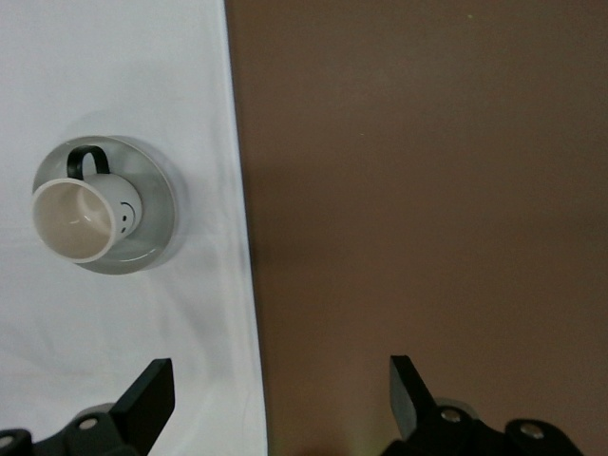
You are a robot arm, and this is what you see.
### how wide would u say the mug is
Roughly 0.110m.

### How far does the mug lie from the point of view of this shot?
Roughly 0.488m.

